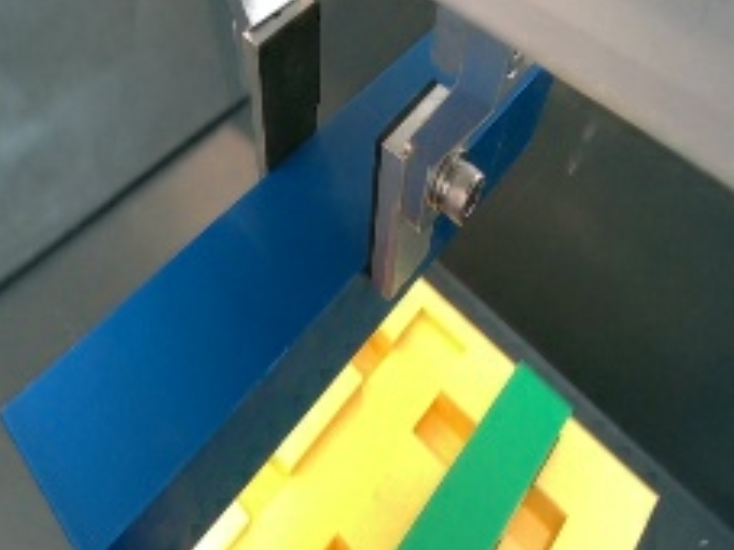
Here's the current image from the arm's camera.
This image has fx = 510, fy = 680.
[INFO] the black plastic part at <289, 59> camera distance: 14 cm
